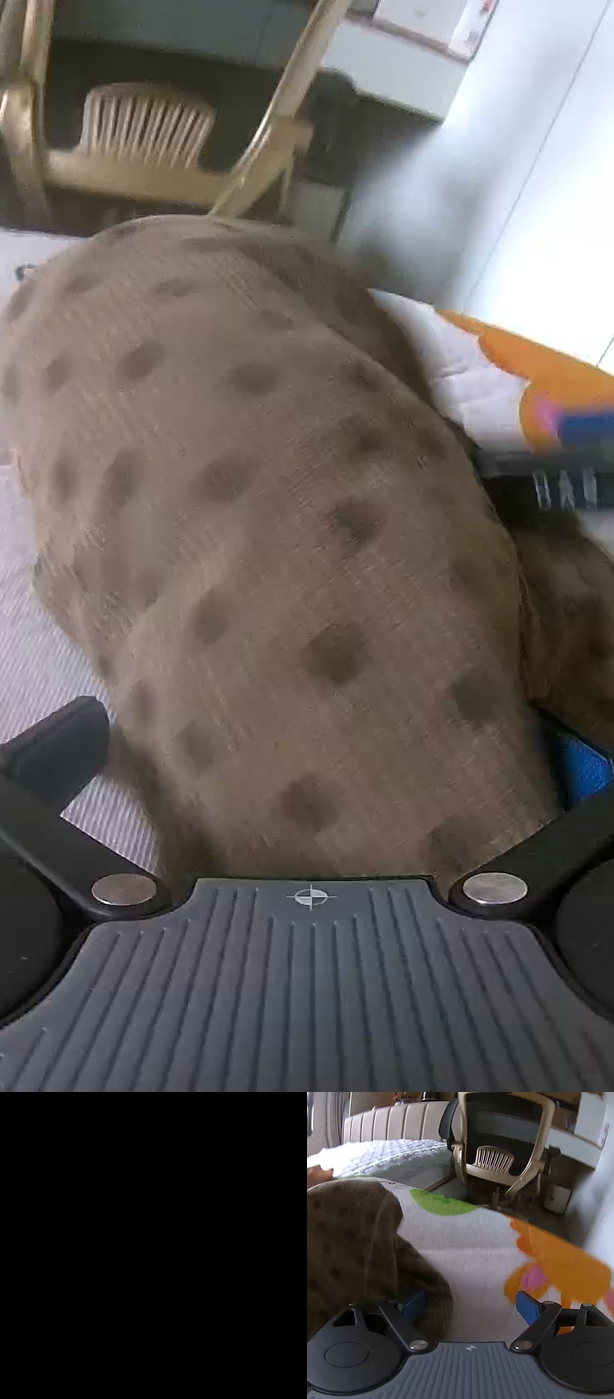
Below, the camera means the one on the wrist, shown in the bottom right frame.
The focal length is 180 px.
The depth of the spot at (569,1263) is 0.190m.
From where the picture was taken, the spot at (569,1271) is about 0.180m away.
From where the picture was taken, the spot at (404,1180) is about 0.593m away.
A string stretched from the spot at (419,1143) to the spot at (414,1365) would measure 1.186m.
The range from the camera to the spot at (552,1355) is 0.044m.
